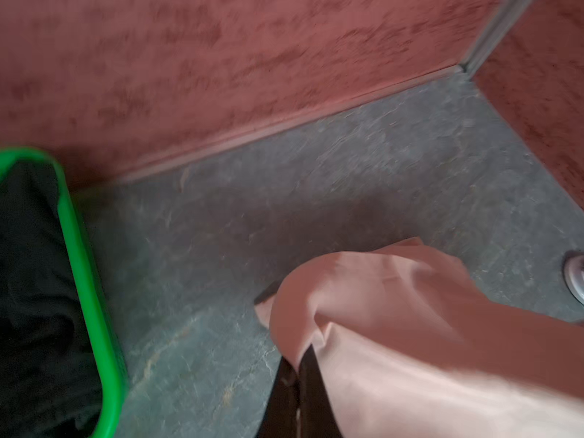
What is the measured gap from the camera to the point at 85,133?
359 millimetres

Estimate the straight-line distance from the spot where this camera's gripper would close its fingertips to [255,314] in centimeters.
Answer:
29.6

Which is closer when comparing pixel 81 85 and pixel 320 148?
pixel 81 85

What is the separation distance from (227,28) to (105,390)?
0.408 meters

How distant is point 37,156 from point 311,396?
1.477 ft

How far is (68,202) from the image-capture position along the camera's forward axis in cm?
31.6

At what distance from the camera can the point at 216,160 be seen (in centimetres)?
45.9

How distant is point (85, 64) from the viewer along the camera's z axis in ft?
0.945

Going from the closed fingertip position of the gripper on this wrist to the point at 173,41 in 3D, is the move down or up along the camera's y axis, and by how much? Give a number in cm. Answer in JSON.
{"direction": "up", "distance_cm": 25.5}

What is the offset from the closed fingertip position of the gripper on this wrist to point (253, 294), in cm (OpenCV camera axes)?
(-6.1, 5.9, 28.8)

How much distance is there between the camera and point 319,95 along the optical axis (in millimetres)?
501

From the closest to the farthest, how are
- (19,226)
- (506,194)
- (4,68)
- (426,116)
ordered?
(4,68) < (19,226) < (506,194) < (426,116)

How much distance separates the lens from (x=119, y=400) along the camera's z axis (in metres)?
0.252

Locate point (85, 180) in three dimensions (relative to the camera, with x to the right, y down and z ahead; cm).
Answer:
(-35.3, -6.2, 43.0)

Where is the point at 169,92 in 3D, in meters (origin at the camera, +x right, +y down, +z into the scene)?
(-0.177, -0.171, 0.360)

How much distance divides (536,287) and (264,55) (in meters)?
0.576

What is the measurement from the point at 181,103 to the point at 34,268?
0.283m

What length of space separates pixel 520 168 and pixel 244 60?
1.882 feet

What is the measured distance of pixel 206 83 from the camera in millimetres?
372

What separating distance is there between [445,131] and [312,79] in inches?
12.03

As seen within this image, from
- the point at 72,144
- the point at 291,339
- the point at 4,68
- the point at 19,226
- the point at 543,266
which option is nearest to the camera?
the point at 291,339

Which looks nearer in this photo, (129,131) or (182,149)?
(129,131)

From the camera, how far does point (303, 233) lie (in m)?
0.422

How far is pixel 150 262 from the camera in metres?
0.390

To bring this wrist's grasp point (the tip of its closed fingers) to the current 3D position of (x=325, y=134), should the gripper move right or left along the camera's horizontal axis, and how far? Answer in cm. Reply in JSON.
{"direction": "right", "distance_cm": 6.5}

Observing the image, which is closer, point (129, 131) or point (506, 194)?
point (129, 131)

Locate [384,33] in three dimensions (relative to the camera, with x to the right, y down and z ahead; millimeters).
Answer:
(165, -310, 434)
